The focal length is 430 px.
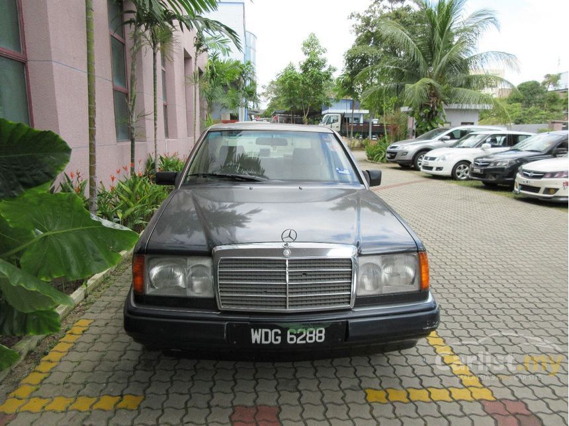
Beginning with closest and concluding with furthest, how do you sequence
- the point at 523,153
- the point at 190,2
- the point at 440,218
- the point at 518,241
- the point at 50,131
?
the point at 50,131 < the point at 190,2 < the point at 518,241 < the point at 440,218 < the point at 523,153

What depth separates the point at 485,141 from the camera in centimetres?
1434

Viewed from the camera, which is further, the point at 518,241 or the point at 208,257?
the point at 518,241

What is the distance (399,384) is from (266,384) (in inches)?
35.7

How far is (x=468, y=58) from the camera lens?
693 inches

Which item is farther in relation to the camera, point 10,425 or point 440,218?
point 440,218

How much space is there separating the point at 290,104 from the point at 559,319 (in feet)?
129

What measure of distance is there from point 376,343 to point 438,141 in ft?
51.8

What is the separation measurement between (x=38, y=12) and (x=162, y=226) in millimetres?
4179

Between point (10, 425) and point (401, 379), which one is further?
point (401, 379)

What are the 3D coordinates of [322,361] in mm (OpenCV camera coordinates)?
(279, 1091, 3137)

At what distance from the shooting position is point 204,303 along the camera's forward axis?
2441 millimetres

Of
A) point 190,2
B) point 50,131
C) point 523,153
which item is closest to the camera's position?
point 50,131

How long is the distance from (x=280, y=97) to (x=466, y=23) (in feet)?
116

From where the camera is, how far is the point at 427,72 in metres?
18.0

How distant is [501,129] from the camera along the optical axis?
15062 mm

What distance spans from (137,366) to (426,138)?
54.6 feet

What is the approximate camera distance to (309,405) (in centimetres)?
263

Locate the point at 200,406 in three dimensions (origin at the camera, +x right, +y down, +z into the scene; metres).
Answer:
(-0.51, 1.18, 2.60)

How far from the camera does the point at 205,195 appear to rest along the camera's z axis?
3.36m

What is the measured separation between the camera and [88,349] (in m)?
3.23

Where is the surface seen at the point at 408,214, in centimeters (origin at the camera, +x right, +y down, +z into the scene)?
(252, 3, 870)

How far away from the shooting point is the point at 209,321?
2365 mm
